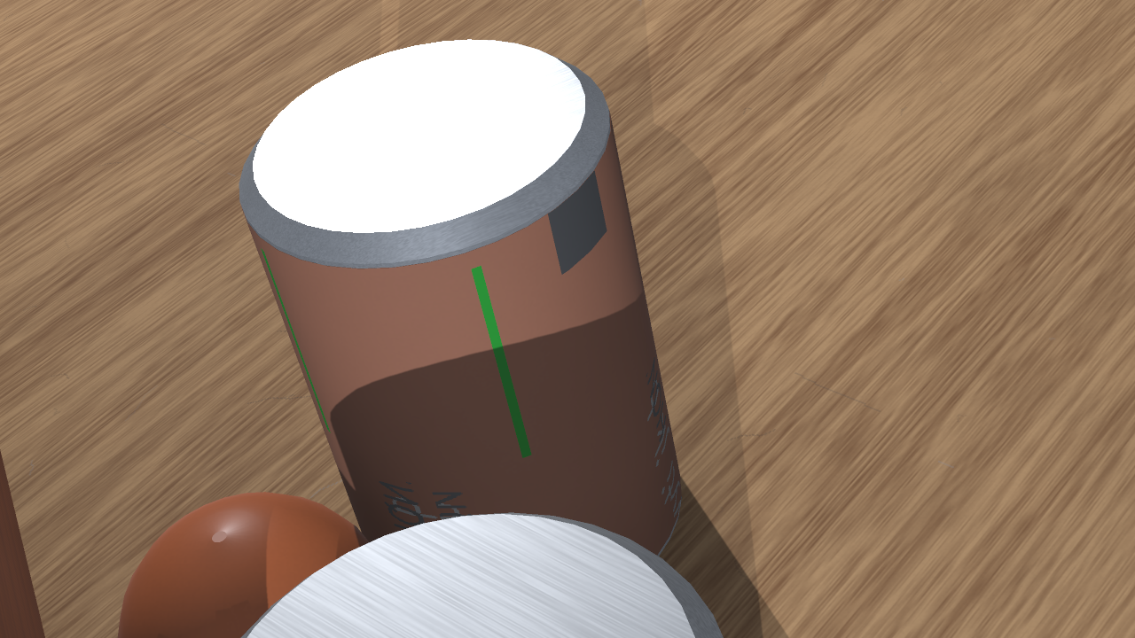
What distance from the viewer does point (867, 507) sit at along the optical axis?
38.2cm

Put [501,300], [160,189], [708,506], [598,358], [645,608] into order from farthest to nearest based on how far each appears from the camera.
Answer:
[160,189] → [708,506] → [598,358] → [501,300] → [645,608]

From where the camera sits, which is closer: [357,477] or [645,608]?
[645,608]

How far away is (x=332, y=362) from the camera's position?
328 mm

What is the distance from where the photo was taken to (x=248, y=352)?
0.467m

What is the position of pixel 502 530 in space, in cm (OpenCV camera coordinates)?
(-0.9, 3.0, 24.2)

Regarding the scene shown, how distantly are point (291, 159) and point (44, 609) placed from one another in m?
0.143

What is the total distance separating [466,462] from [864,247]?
0.531 feet

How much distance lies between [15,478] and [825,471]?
21.0 cm

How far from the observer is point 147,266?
0.508 m

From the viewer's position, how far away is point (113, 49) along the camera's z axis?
622 mm

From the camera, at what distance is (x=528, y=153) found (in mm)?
316

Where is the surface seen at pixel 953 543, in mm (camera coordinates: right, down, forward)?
(84, 49, 369)

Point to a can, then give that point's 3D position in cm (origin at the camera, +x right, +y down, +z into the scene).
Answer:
(467, 291), at (-1.8, -0.5, 30.9)

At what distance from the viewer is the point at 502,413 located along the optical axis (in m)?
0.328

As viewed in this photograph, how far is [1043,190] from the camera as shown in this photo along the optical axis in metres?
0.459

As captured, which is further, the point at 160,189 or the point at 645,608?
the point at 160,189
